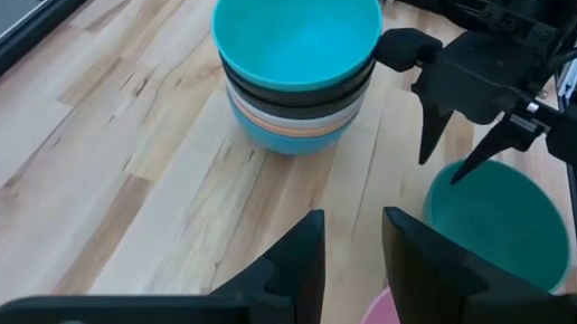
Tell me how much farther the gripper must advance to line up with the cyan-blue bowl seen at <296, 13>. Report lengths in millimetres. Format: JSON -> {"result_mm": 291}
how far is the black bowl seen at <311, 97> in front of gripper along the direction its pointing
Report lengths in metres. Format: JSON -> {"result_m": 0.203}
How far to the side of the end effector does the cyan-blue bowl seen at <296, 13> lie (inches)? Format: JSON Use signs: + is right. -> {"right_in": -1.3}
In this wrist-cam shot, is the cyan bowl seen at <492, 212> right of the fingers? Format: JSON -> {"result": true}
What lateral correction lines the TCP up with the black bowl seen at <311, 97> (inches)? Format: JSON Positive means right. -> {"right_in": -0.7}
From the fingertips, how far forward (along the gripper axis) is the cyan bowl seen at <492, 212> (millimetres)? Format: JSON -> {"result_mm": 272}
